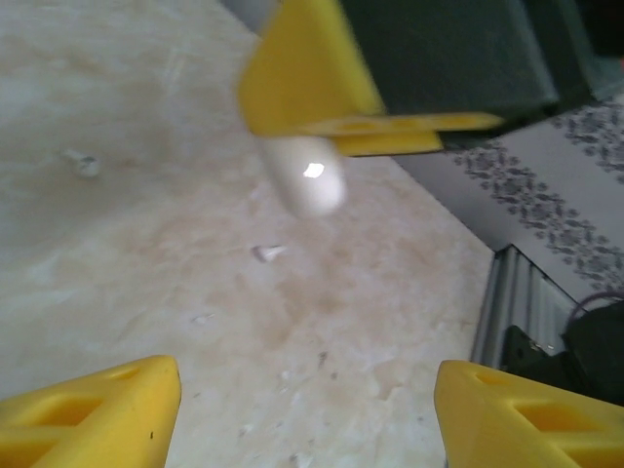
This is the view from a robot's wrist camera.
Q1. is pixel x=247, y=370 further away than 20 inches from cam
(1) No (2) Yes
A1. (1) No

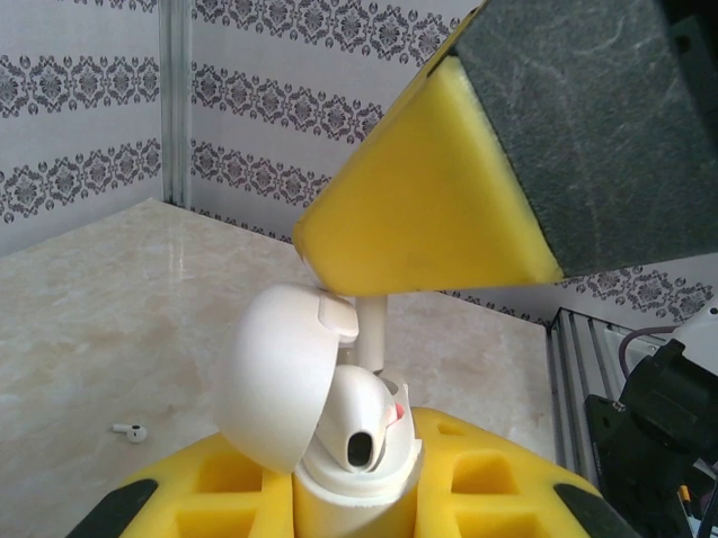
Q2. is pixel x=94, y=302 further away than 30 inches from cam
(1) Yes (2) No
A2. (2) No

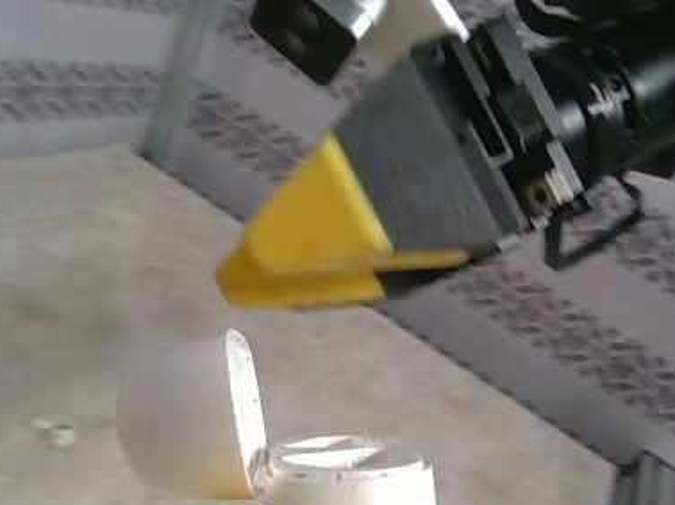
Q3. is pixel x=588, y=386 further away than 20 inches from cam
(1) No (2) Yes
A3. (2) Yes

